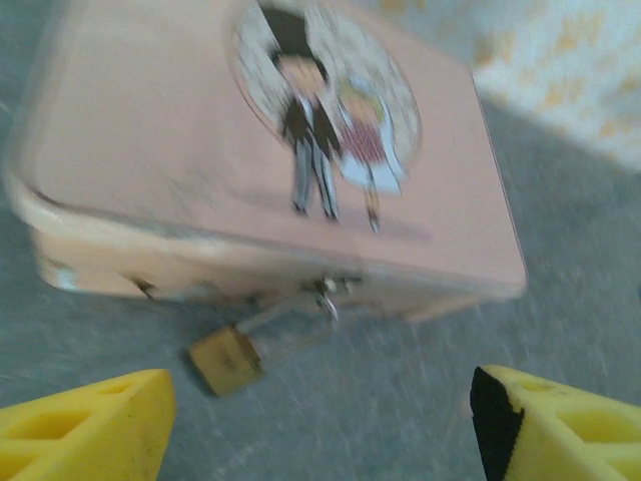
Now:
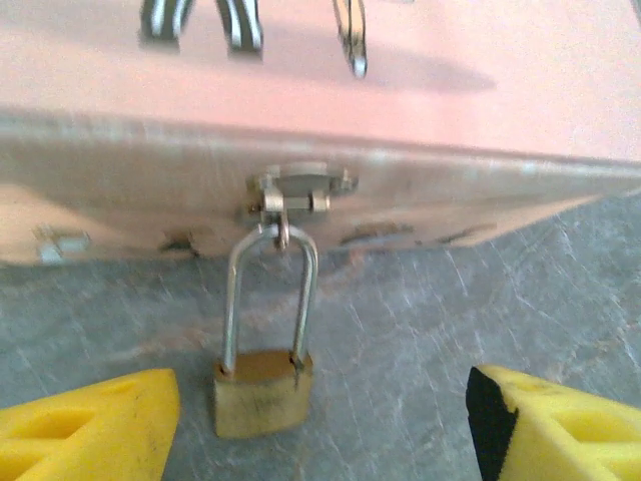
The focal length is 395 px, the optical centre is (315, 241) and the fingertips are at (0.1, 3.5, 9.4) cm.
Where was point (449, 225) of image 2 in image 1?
[406, 303]
